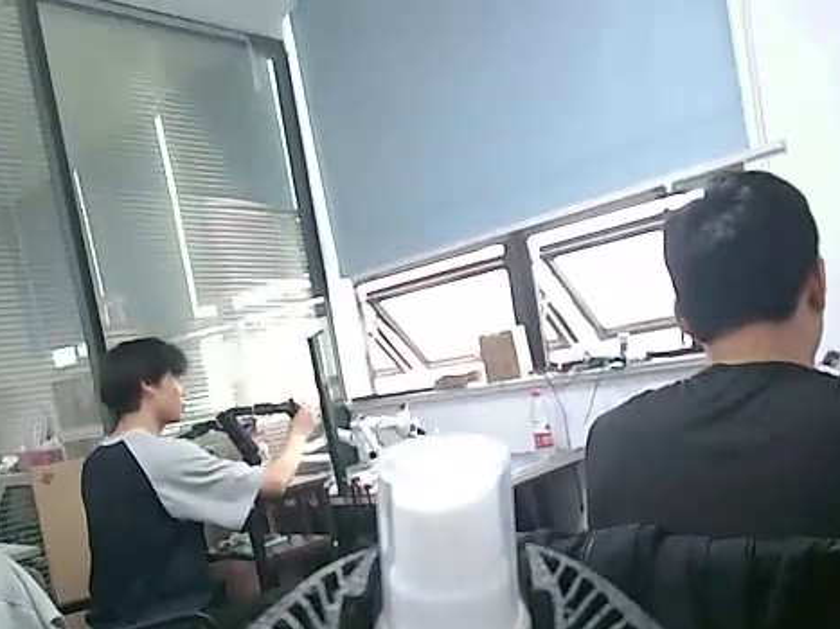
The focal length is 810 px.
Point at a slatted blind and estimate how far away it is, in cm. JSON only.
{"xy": [173, 126], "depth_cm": 328.1}
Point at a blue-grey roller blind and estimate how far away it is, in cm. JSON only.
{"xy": [472, 117], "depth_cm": 293.3}
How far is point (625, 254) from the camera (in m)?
2.720
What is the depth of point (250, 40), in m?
3.516
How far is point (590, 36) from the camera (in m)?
2.585
